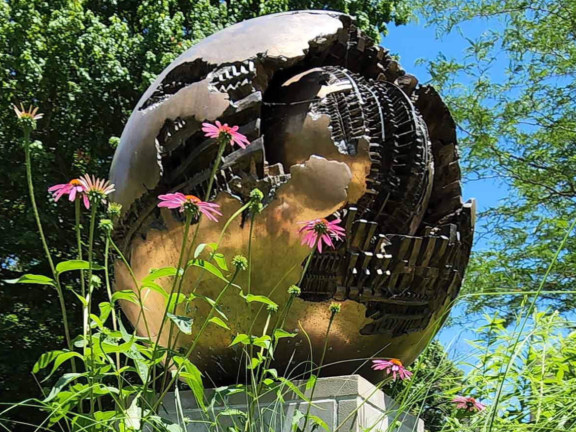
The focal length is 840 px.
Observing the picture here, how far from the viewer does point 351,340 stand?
10.8ft

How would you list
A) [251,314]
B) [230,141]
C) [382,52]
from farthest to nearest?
1. [382,52]
2. [251,314]
3. [230,141]

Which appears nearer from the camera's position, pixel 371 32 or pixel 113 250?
pixel 113 250

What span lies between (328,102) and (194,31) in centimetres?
870

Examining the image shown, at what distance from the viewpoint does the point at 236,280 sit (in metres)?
3.10

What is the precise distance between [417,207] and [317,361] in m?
0.72

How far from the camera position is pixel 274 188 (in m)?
3.05

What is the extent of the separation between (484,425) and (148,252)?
68.3 inches

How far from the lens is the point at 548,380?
3273 mm

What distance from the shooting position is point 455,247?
3445 mm

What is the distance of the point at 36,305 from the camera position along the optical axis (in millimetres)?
11974

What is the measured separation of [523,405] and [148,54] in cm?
942

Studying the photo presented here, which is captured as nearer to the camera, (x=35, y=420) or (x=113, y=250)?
(x=113, y=250)

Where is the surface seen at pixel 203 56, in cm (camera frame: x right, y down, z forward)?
(-34, -64, 339)

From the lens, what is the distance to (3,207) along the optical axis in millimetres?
12547

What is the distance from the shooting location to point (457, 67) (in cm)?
1227

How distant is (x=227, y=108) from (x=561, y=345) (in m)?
1.72

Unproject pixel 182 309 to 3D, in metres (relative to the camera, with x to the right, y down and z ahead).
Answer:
(-0.40, 0.36, 3.19)

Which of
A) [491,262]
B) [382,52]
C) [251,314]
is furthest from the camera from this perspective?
[491,262]

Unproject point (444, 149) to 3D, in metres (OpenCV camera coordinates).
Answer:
(0.66, -0.28, 3.60)

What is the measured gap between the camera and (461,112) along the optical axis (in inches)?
471

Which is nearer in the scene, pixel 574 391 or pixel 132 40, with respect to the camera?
pixel 574 391

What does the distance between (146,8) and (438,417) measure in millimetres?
9068
